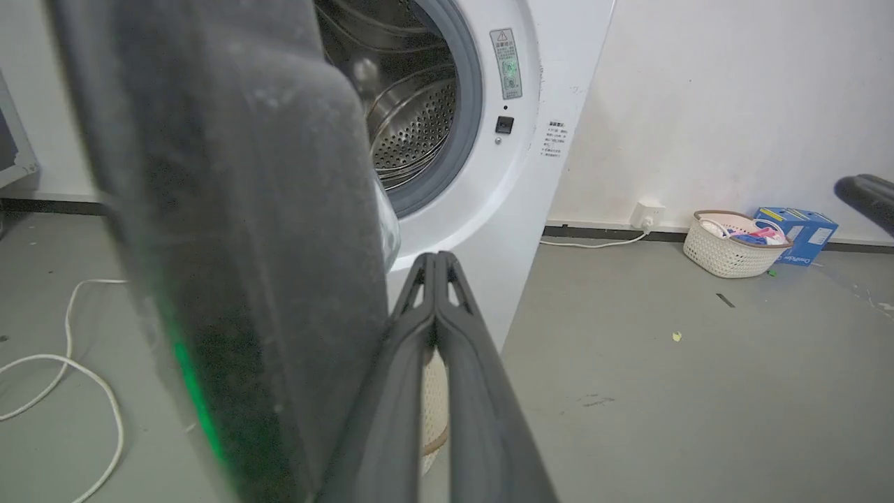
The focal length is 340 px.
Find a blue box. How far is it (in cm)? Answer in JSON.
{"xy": [797, 223], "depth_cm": 117.4}
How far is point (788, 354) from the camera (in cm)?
84.5
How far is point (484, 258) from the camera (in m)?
0.550
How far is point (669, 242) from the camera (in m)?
1.289
